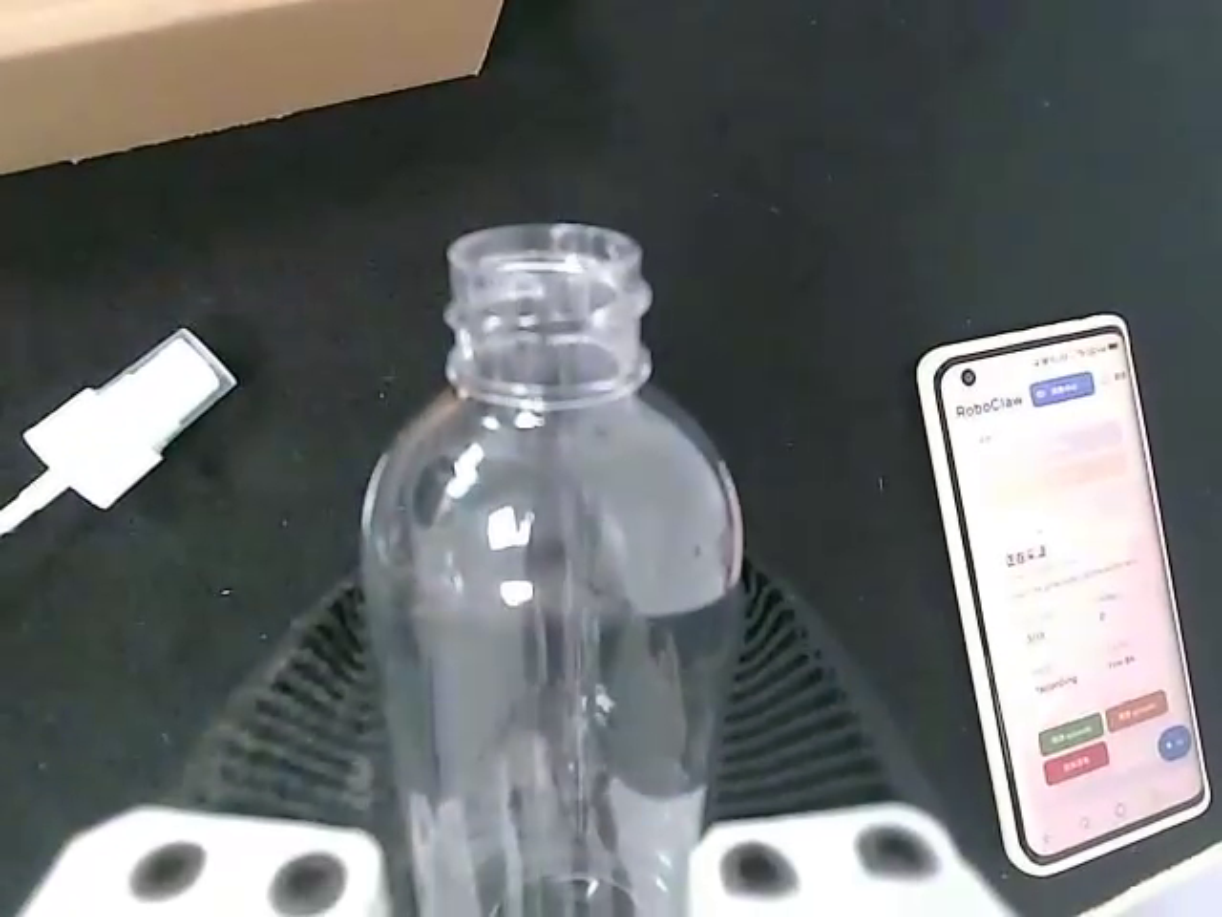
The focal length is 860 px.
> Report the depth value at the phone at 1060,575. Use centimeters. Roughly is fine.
Estimated at 27 cm.
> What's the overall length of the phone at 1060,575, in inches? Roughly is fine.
Probably 7 in.
